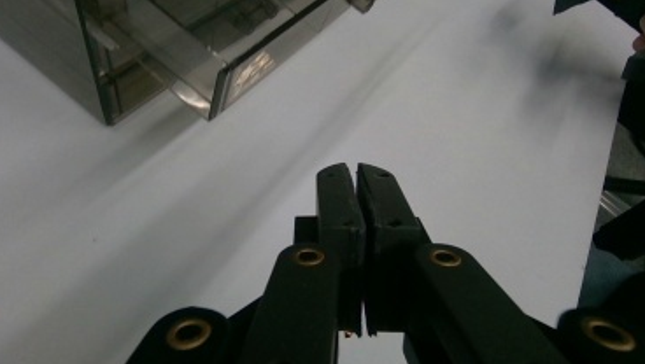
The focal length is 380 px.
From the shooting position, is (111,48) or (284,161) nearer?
(111,48)

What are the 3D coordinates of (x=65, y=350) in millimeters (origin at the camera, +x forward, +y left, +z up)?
(162, 109, -72)

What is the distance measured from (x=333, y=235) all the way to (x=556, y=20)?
0.489 metres

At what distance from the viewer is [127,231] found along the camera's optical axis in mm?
189

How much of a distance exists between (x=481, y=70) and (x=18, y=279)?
0.363 metres

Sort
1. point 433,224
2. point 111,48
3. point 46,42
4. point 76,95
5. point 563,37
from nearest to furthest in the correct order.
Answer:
point 111,48
point 46,42
point 76,95
point 433,224
point 563,37

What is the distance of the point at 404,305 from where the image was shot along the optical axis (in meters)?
0.082

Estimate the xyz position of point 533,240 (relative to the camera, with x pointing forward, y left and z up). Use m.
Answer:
(0.281, -0.155, -0.043)

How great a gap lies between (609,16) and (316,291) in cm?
61.3

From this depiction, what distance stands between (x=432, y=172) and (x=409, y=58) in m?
0.107

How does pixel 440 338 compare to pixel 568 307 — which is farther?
pixel 568 307

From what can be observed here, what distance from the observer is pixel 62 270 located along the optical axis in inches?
6.79

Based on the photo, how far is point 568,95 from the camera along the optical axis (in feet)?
1.244

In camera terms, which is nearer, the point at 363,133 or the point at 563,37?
the point at 363,133

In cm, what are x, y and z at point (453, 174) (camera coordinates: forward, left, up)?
(28.2, -9.6, 0.6)

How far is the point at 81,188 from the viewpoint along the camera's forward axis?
0.189 m

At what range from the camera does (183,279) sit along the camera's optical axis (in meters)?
0.189

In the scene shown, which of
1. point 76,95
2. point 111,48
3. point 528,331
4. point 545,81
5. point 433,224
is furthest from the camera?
point 545,81

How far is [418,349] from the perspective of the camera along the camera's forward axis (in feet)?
0.239

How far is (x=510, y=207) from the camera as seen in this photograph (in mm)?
288

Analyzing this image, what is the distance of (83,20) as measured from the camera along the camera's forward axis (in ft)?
0.464

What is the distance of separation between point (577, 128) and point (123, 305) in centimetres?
39.7

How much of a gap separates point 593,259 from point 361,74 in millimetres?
355
